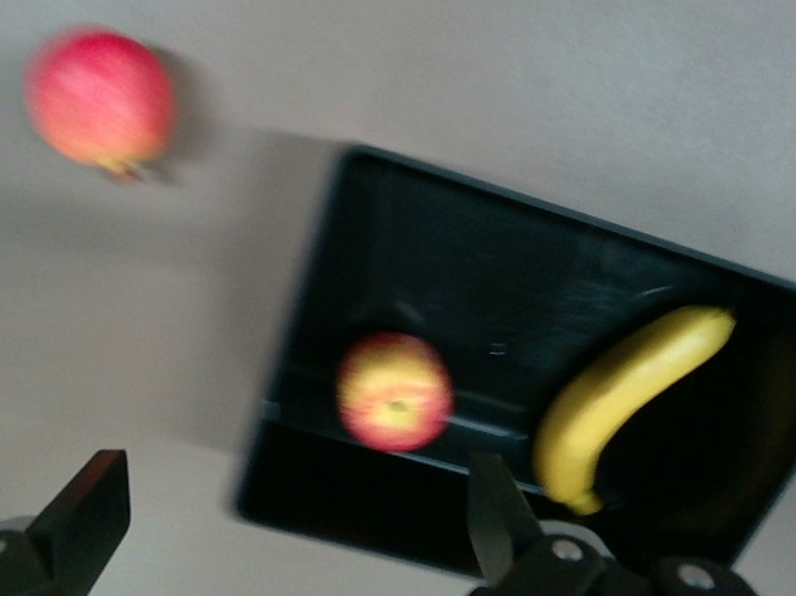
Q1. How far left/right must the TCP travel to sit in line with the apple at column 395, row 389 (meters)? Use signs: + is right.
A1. 0.048

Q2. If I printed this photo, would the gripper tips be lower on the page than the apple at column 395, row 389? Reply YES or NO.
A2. YES

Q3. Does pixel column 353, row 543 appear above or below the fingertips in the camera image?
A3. below

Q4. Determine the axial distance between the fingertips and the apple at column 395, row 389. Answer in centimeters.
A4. 19.9

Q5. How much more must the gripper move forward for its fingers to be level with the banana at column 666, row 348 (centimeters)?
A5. 22.2

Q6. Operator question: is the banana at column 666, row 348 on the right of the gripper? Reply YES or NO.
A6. YES

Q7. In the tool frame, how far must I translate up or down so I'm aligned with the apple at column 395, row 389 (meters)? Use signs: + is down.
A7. 0.034

